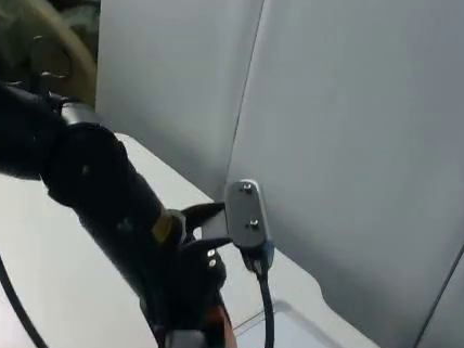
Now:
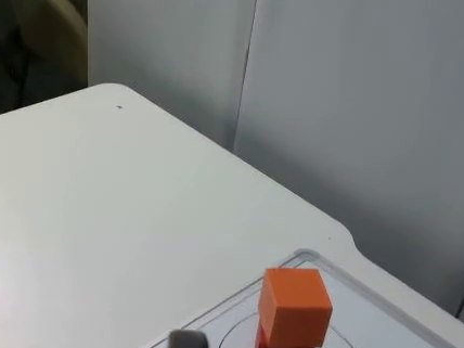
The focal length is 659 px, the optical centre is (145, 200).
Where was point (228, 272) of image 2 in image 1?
hidden
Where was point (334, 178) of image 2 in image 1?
[308, 235]
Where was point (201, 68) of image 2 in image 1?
[197, 127]
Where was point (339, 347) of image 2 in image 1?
out of view
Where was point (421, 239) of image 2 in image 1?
[379, 294]
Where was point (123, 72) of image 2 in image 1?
[127, 120]
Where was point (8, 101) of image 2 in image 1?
hidden
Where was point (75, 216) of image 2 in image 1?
[82, 262]
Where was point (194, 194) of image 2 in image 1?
hidden
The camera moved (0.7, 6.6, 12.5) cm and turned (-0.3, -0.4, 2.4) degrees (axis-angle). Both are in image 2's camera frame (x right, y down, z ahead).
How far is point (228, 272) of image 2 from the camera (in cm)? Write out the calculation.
In image 1: hidden, so can't triangulate
Depth by eye ≈ 74.8 cm
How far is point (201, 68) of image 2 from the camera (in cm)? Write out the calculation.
In image 1: (197, 127)
Lens distortion: small
With the camera's turn undone = (197, 127) rotated by (0.3, 0.4, -2.4) degrees = (198, 121)
Disparity in y = 121 - 68 = 53 px
Pixels from centre = 121 - 200 = -79 px
Depth = (focal length × move down - pixels from centre × move ahead) / disparity = (659 × 6.6 - (-79) × 12.5) / 53 = (4349.4 - (-987.5)) / 53 = 5336.9 / 53 = 100.7 cm
